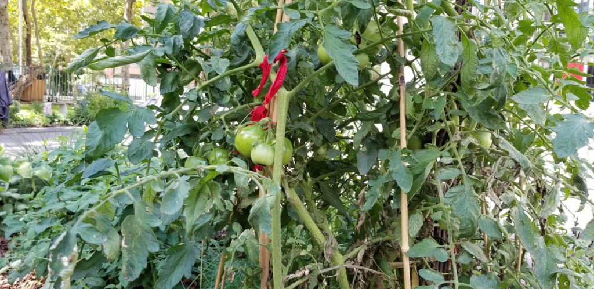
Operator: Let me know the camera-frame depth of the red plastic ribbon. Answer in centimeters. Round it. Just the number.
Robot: 101
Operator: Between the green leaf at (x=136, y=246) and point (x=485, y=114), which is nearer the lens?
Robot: green leaf at (x=136, y=246)
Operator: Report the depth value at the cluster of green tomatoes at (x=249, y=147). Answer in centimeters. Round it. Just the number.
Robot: 103
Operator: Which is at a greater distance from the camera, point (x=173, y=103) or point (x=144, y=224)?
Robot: point (x=173, y=103)
